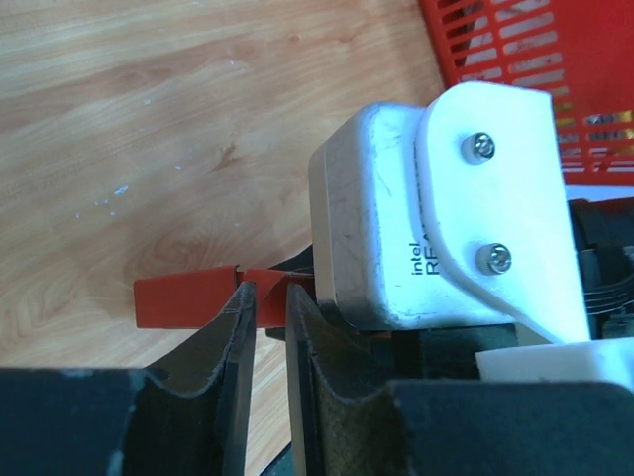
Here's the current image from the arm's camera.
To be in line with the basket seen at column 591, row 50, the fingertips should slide twenty-five centimetres right.
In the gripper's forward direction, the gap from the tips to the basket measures twenty-five centimetres.
